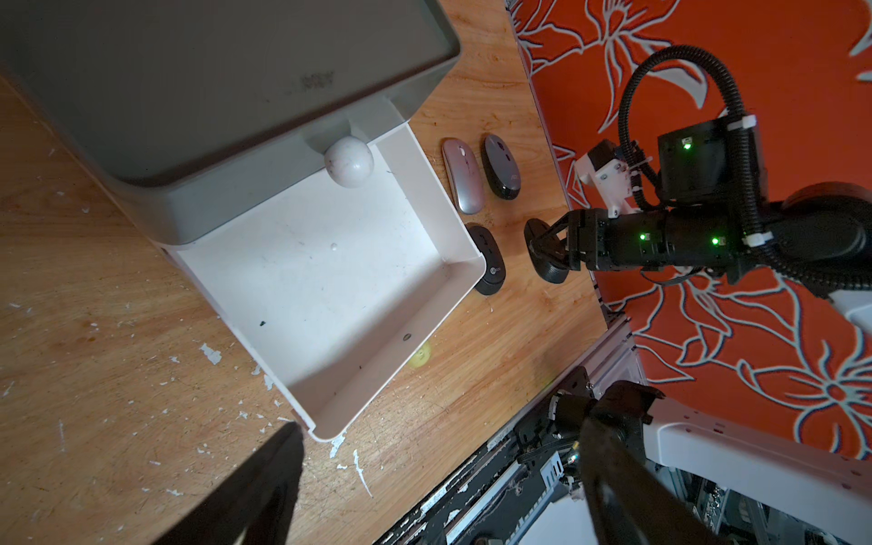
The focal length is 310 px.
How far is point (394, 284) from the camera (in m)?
0.31
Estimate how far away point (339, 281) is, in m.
0.28
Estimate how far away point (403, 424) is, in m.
0.36
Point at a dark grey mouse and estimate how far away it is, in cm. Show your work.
Pixel: (501, 167)
Opposite edges: (488, 134), (512, 199)
Size in the image = √((512 − 488)² + (199 − 134)²) = 69 px
Physical size ≈ 10.9 cm
Distance from the camera = focal length × physical size ÷ size in the image = 310 × 10.9 ÷ 69 = 49.0 cm
